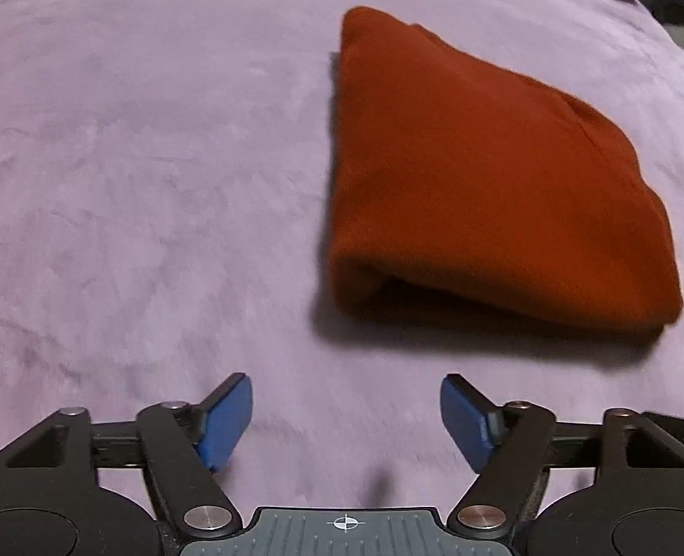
Which lies at the greater depth: pixel (144, 82) or pixel (310, 477)?

Pixel (144, 82)

Give a pixel on the purple velvety bedspread, and its distance along the optical axis in inches. Not visible? Then just say "NOT_FOUND".

(93, 170), 9.8 inches

Looking at this photo, what's the depth of the rust-red fleece garment at pixel (491, 184)? Not visible? Then just say "NOT_FOUND".

8.9 inches

